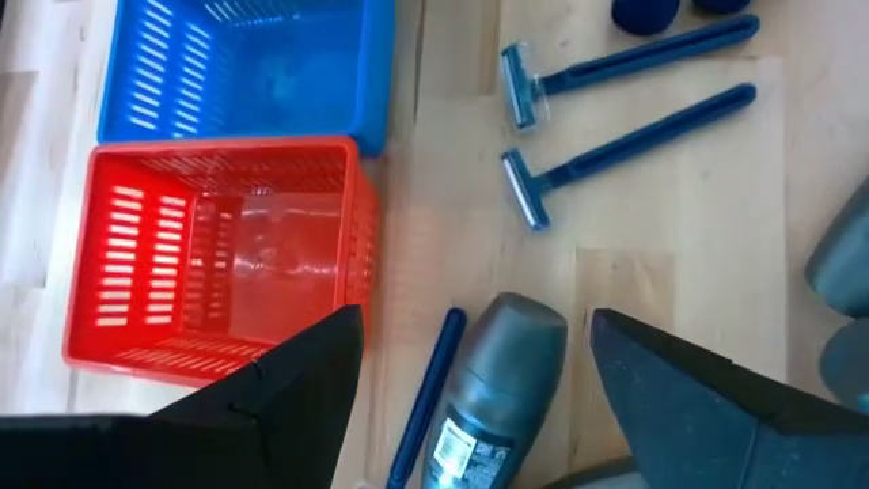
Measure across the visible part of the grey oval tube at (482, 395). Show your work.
Real size ≈ 4.3 cm
Edges: (447, 383), (544, 418)
Apparent size = √((544 - 447)² + (418 - 383)²) = 103 px
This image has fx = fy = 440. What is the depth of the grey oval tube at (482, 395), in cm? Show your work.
Distance = focal length × real size / apparent size = 440 × 4.3 / 103 = 18.4 cm
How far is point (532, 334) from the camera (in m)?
0.174
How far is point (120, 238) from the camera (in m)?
0.238
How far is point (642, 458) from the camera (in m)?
0.085
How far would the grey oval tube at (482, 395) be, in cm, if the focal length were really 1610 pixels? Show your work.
Distance = focal length × real size / apparent size = 1610 × 4.3 / 103 = 67.2 cm
